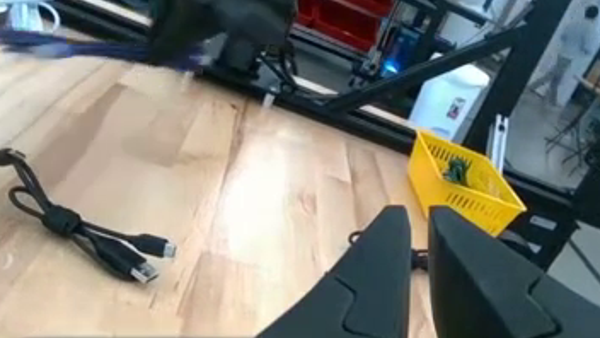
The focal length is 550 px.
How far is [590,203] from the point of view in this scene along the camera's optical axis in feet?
2.752

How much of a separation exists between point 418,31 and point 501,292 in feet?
12.267

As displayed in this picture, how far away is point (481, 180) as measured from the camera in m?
0.699

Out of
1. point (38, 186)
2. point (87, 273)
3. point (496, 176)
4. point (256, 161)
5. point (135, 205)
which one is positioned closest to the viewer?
point (87, 273)

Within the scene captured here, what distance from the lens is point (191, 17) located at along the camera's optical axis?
452 millimetres

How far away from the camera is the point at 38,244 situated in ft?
1.190

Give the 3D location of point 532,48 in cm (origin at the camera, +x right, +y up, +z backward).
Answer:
(32.2, 16.6, -72.2)

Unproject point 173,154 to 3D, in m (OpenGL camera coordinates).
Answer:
(-0.115, 0.014, -0.529)

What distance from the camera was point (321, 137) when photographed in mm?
722

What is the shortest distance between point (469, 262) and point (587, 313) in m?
0.019

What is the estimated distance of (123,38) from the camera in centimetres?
73.4

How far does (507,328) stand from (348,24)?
3758 mm

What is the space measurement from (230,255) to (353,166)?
28.5 centimetres

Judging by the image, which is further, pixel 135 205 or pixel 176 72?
pixel 176 72

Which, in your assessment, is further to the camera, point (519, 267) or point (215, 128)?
point (215, 128)

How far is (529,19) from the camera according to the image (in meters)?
0.709

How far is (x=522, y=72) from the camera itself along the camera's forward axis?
737mm

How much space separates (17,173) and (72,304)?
0.360 ft

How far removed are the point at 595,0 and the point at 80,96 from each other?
16.179ft

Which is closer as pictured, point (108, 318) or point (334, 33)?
point (108, 318)

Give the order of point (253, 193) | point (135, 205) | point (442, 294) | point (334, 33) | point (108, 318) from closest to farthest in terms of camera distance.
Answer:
point (442, 294), point (108, 318), point (135, 205), point (253, 193), point (334, 33)

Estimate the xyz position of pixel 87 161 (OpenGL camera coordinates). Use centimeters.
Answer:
(-16.8, 0.7, -46.8)

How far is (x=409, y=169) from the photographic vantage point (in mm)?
712
